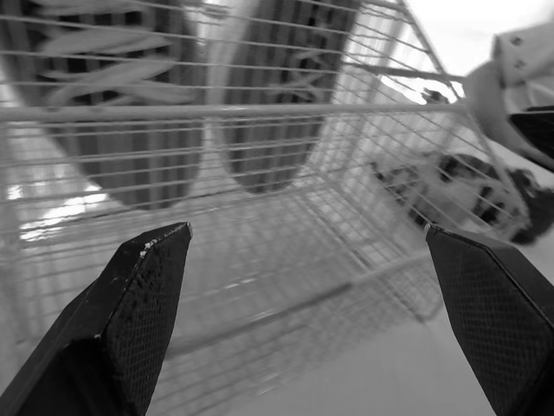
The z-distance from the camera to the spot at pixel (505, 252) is 2.8 inches.
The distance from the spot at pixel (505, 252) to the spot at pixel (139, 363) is 3.1 inches.
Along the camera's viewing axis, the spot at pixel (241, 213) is 12.2 inches out.
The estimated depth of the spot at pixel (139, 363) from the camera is 2.6 inches.
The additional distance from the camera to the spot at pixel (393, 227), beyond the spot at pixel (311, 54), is 4.7 inches.
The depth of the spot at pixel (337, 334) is 9.0 inches.
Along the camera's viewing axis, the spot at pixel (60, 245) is 9.1 inches out.
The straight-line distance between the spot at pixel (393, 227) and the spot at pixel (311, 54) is 7.7 inches.
